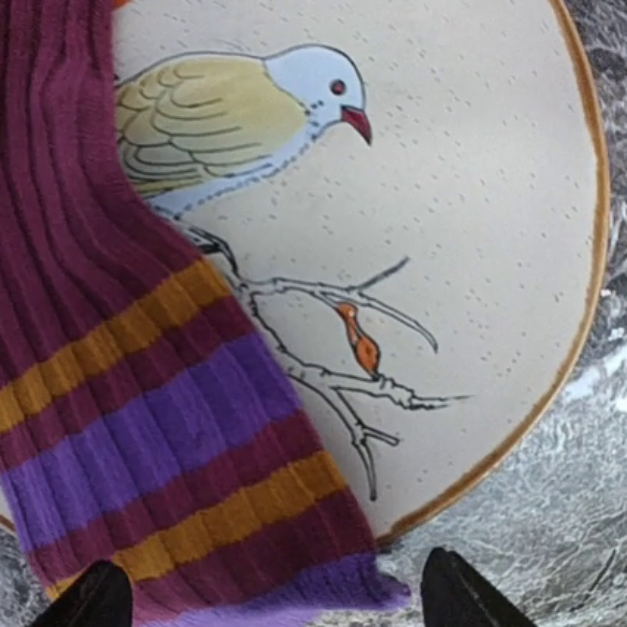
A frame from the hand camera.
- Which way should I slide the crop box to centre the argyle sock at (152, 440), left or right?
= left
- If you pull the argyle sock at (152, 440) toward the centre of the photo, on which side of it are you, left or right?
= right
